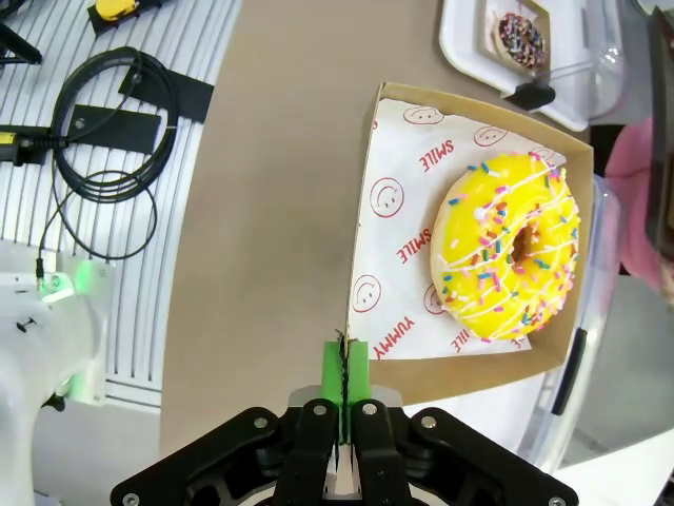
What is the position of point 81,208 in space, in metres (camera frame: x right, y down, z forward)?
(-0.388, -0.081, 0.482)

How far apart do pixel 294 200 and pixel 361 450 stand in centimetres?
37.0

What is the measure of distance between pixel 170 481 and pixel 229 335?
370mm

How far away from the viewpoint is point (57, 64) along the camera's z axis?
43.3 centimetres

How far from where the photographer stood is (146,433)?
4.010ft

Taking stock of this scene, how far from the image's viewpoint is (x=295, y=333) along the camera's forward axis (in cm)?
44.8

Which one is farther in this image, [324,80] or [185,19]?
[185,19]

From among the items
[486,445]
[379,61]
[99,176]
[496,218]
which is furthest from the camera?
[99,176]

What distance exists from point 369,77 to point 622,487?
1363mm

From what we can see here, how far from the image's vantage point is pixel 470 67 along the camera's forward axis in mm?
441

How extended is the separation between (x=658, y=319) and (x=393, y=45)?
301.9 centimetres

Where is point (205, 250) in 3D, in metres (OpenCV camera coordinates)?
(-0.147, -0.012, 0.408)

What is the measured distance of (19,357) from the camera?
295mm

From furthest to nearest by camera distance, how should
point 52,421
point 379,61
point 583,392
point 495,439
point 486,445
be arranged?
point 52,421, point 495,439, point 379,61, point 583,392, point 486,445

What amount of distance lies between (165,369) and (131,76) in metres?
0.423

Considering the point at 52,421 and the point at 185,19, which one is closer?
the point at 185,19

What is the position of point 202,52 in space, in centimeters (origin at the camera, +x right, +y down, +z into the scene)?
(-21.0, -32.5, 50.5)

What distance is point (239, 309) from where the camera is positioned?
16.79 inches

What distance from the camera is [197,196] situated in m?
0.399

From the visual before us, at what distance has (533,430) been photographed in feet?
1.842

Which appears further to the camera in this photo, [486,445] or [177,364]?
[177,364]

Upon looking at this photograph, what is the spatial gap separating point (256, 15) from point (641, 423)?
3.440m

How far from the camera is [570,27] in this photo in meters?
0.505
